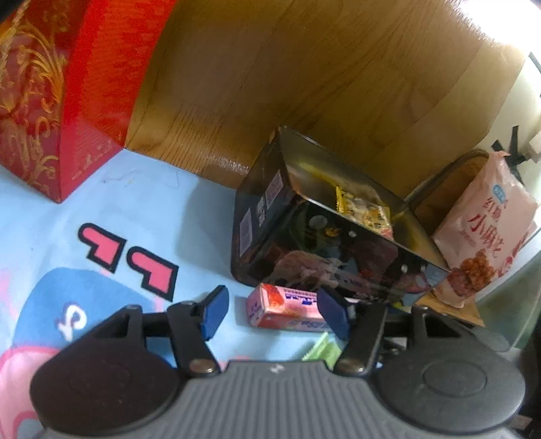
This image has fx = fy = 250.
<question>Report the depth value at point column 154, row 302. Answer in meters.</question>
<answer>0.133</answer>
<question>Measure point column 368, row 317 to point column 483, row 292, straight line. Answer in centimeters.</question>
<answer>62.6</answer>
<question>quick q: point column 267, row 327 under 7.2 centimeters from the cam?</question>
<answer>Nope.</answer>
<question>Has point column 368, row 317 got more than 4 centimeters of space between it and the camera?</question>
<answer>Yep.</answer>
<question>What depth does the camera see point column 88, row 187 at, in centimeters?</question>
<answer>15.4</answer>
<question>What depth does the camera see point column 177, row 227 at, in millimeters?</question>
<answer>181</answer>
